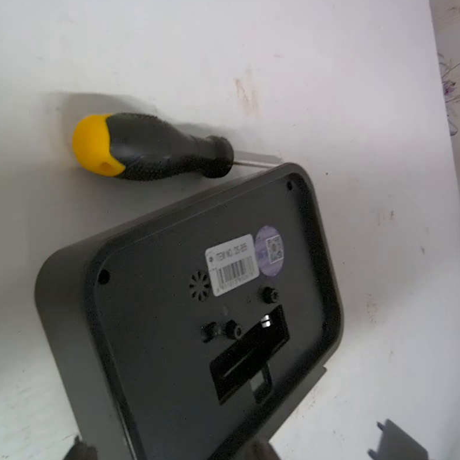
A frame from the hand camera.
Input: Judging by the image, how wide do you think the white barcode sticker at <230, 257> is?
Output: ~1.9cm
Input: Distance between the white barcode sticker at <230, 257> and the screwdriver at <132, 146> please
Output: ~6.1cm
